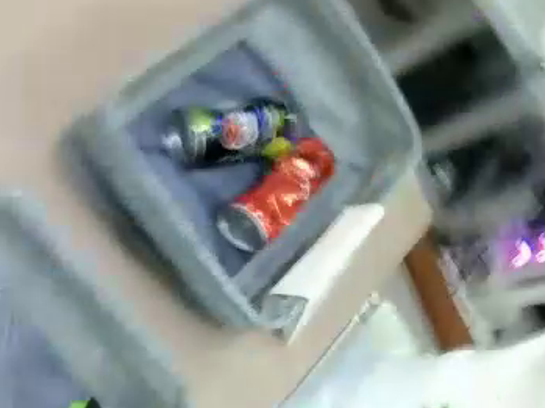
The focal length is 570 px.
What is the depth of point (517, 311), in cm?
190.6
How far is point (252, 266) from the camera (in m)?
0.527
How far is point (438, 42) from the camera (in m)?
1.521
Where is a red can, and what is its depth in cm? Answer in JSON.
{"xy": [264, 211], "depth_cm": 49.1}
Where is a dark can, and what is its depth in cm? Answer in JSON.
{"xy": [202, 135], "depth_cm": 46.8}
